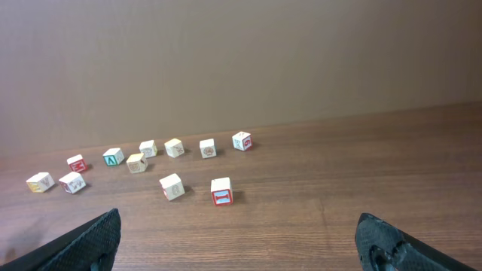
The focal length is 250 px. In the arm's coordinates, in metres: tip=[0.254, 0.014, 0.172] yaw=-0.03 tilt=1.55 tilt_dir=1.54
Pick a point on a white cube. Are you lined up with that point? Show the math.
White cube: pixel (171, 184)
Where the gripper would land, going straight down: below the picture
Offset right in the picture ≈ -0.140 m
Offset up in the picture ≈ 0.262 m
Picture right, in the arm's axes = (cos(yaw), sin(yaw)) = (cos(-0.03), sin(-0.03)) = (1.000, -0.030)
Picture up, in the arm's axes = (-sin(yaw), cos(yaw)) = (0.030, 1.000)
Move = offset right * picture right + offset up * picture up = -0.140 * (1.000, -0.030) + 0.262 * (0.030, 1.000) = (-0.132, 0.266) m
Target = tip + move = (0.254, 0.014) + (-0.132, 0.266) = (0.122, 0.280) m
Length of the move = sqrt((-0.132)^2 + 0.266^2) = 0.297 m
Lined up (within 0.02 m)? 0.297 >= 0.02, so no
